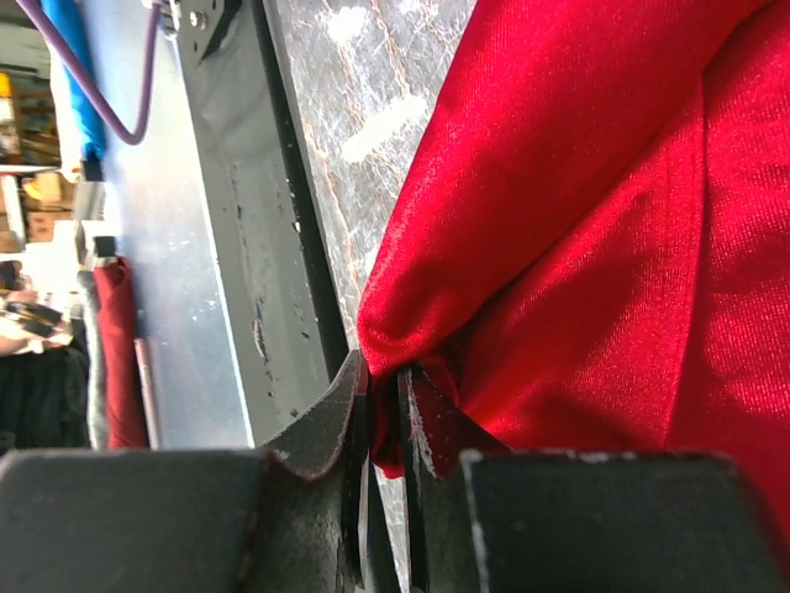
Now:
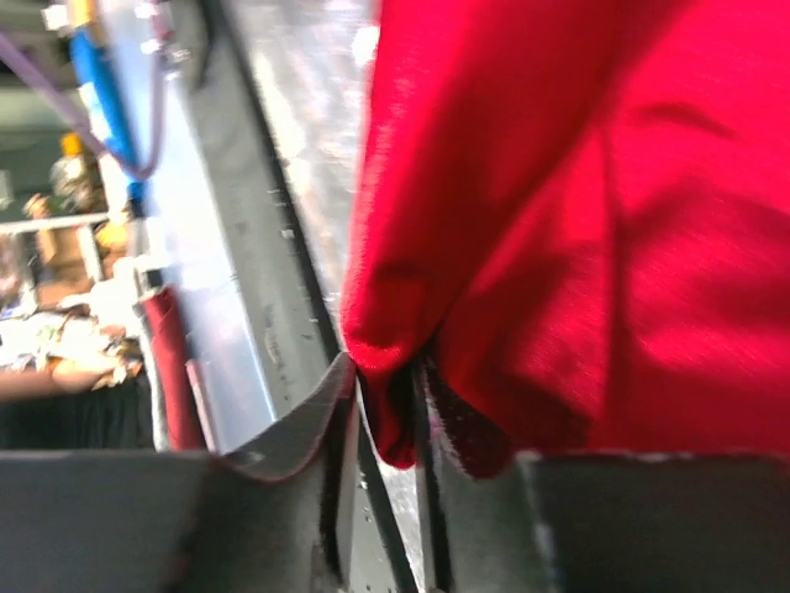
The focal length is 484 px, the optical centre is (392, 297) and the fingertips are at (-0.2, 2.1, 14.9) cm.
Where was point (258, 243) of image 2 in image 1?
[258, 231]
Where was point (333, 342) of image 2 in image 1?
[340, 346]
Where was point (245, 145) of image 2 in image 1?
[259, 128]
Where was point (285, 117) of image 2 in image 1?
[317, 107]
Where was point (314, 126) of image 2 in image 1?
[355, 122]
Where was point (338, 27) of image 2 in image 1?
[403, 27]
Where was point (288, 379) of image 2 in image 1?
[273, 375]
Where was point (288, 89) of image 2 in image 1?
[325, 78]
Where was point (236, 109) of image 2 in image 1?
[253, 88]
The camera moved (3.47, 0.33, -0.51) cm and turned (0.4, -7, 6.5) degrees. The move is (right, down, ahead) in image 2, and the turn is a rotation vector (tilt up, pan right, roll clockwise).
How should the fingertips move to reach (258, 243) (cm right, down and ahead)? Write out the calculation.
Same point in image 1: (258, 231)
Lens distortion: small
With the camera's turn undone = (258, 231) rotated by (-0.4, 7, -6.5) degrees = (314, 248)
Parallax in x = 314 − 258 = 56 px
Pixels from centre = 314 − 392 = -78 px
Depth = (focal length × move right − pixels from centre × move ahead) / parallax = (484 × 3.47 − (-78) × (-0.51)) / 56 = (1679.48 − 39.78) / 56 = 1639.7 / 56 = 29.3 cm
Right of the camera = (x − centre x) × depth / focal length = (258 − 392) × 29.3 / 484 = -8.1 cm
Down from the camera = (y − centre y) × depth / focal length = (243 − 297) × 29.3 / 484 = -3.3 cm
From the fingertips = (right, down, depth) − fingertips = (-8.1, -3.3, 29.3) − (-0.2, 2.1, 14.9) = (-7.9, -5.4, 14.4) cm
Between the fingers? no
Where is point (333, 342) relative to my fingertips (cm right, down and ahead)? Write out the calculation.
Same point in image 1: (340, 346)
Lens distortion: small
With the camera's turn undone = (340, 346) rotated by (-0.4, 7, -6.5) degrees = (405, 351)
Parallax in x = 405 − 333 = 72 px
Pixels from centre = 405 − 392 = 13 px
Depth = (focal length × move right − pixels from centre × move ahead) / parallax = (484 × 3.47 − 13 × (-0.51)) / 72 = (1679.48 − (-6.63)) / 72 = 1686.11 / 72 = 23.4 cm
Right of the camera = (x − centre x) × depth / focal length = (333 − 392) × 23.4 / 484 = -2.9 cm
Down from the camera = (y − centre y) × depth / focal length = (342 − 297) × 23.4 / 484 = 2.2 cm
From the fingertips = (right, down, depth) − fingertips = (-2.9, 2.2, 23.4) − (-0.2, 2.1, 14.9) = (-2.7, 0.1, 8.5) cm
Between the fingers? no
